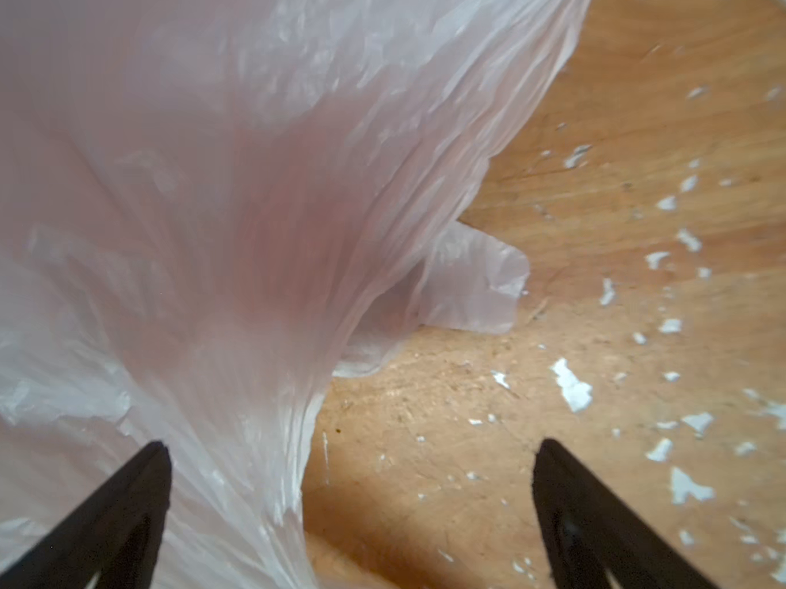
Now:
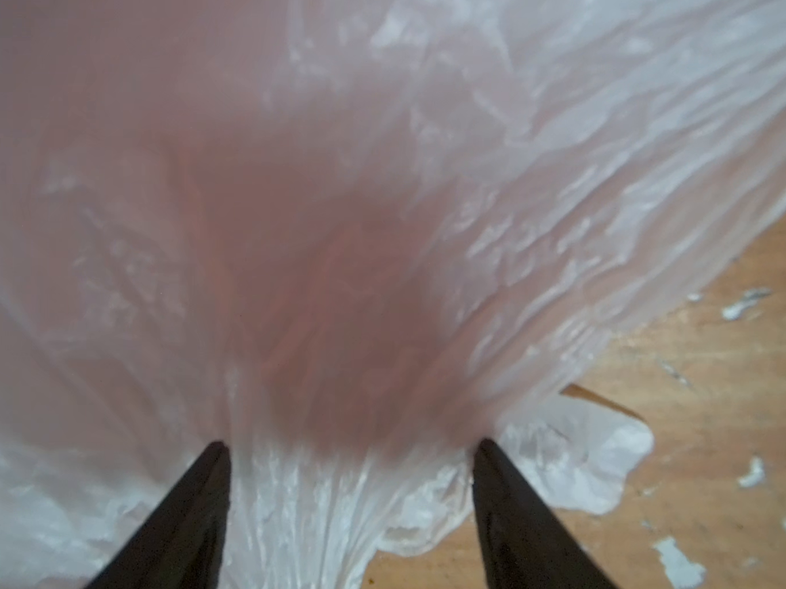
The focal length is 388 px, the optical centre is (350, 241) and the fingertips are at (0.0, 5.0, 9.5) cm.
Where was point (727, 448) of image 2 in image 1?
[585, 272]
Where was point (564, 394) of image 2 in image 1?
[468, 227]
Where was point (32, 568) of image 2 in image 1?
[53, 404]
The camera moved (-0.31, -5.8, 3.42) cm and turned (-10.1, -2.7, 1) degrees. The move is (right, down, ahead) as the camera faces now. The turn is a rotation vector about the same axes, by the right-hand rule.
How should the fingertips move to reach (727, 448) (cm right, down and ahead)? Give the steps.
Same point in image 1: (585, 272)
Lens distortion: small
Without the rotation = (585, 272) rotated by (10.1, 2.7, -1) degrees = (611, 199)
Shift in y = 199 − 448 = -249 px
Pixels from centre = 199 − 241 = -42 px
Depth = (focal length × move down − pixels from centre × move ahead) / shift = (388 × (-5.8) − (-42) × 3.42) / (-249) = (-2250.4 − (-143.64)) / (-249) = -2106.76 / (-249) = 8.5 cm
Right of the camera ≈ 8.3 cm
Down from the camera ≈ 4.3 cm
Offset = (right, down, depth) − fingertips = (8.3, 4.3, 8.5) − (0.0, 5.0, 9.5) = (8.3, -0.7, -1.0) cm
Would closing now pinch that exact spot? no
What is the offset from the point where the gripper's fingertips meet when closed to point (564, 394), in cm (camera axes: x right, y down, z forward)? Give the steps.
Same point in image 1: (468, 227)
Lens distortion: small
Without the rotation = (468, 227) rotated by (10.1, 2.7, -1) degrees = (490, 154)
Shift in y = 154 − 394 = -240 px
Pixels from centre = 154 − 241 = -87 px
Depth = (focal length × move down − pixels from centre × move ahead) / shift = (388 × (-5.8) − (-87) × 3.42) / (-240) = (-2250.4 − (-297.54)) / (-240) = -1952.86 / (-240) = 8.1 cm
Right of the camera ≈ 4.5 cm
Down from the camera ≈ 3.0 cm
Offset = (right, down, depth) − fingertips = (4.5, 3.0, 8.1) − (0.0, 5.0, 9.5) = (4.5, -2.0, -1.4) cm
Would closing now pinch that exact spot? no
